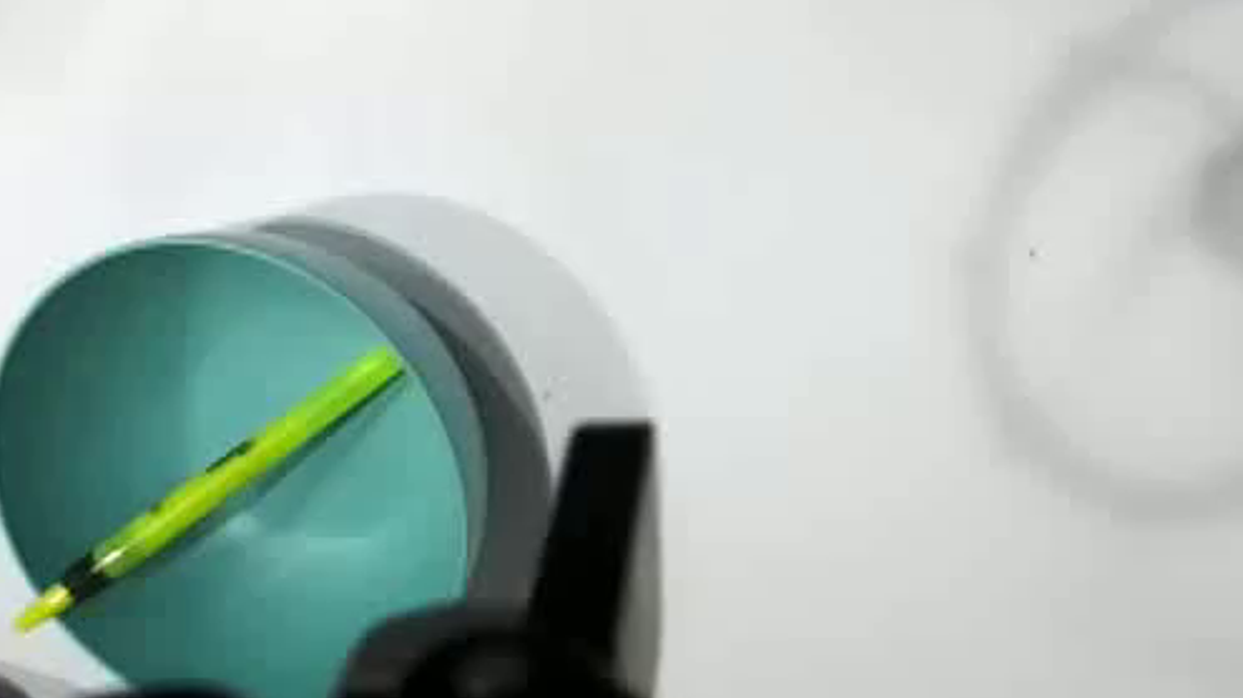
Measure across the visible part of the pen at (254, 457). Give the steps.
True size ≈ 15.6 cm
Edges: (18, 627), (396, 356)
Size in the image = √((396 − 18)² + (627 − 356)²) = 465 px
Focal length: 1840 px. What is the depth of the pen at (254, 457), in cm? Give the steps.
Depth = focal length × true size / size in the image = 1840 × 15.6 / 465 = 61.7 cm
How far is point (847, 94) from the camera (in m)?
0.583
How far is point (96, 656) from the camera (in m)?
0.636
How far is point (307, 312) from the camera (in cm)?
63.5
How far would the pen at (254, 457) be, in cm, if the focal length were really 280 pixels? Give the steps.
Depth = focal length × true size / size in the image = 280 × 15.6 / 465 = 9.4 cm
